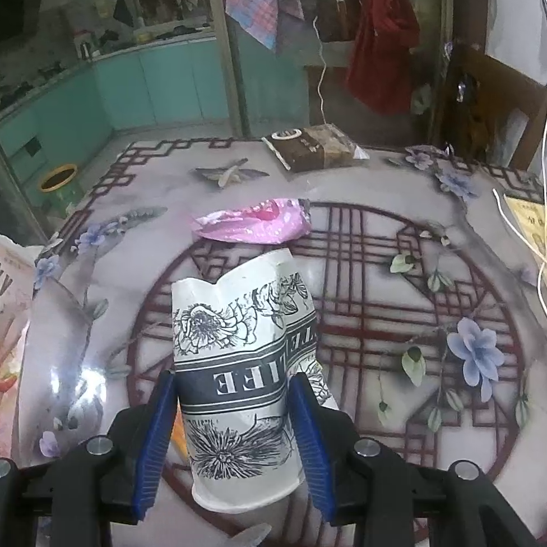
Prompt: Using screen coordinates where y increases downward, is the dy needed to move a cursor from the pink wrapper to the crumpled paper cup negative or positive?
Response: positive

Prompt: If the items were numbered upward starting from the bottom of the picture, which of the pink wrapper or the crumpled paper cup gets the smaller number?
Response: the crumpled paper cup

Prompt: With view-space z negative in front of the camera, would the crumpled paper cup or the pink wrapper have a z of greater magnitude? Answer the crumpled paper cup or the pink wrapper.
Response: the pink wrapper

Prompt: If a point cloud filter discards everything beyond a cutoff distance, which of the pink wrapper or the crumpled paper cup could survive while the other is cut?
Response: the crumpled paper cup

